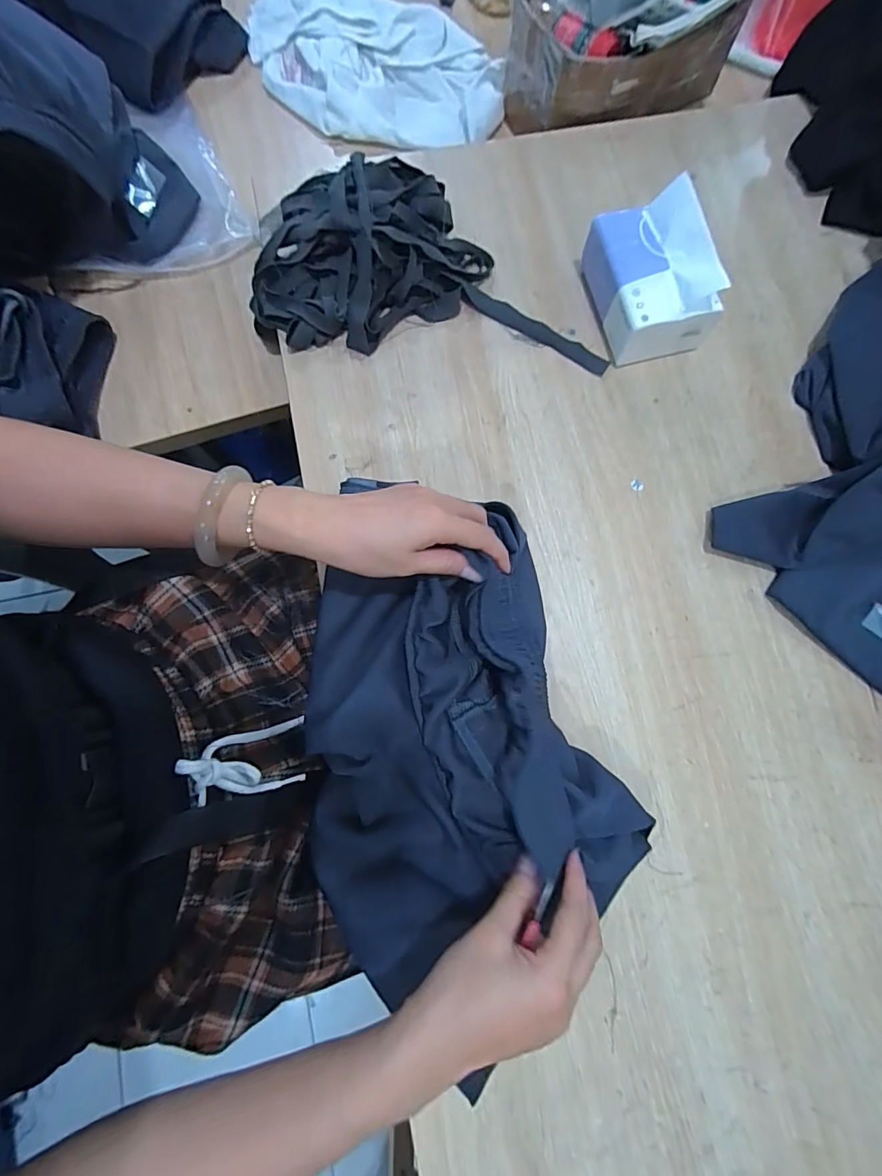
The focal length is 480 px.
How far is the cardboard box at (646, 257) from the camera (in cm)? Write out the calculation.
Edges: (628, 208), (682, 352)
Actual span ≈ 14.1 cm
Span in pixels = √((682 − 628)² + (352 − 208)²) = 154 px
Depth = focal length × actual span ÷ span in pixels = 480 × 14.1 ÷ 154 = 43.9 cm
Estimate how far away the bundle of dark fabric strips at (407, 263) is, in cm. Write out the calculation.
Edges: (255, 331), (607, 360)
Actual span ≈ 32.8 cm
Span in pixels = √((607 − 255)² + (360 − 331)²) = 353 px
Depth = focal length × actual span ÷ span in pixels = 480 × 32.8 ÷ 353 = 44.6 cm
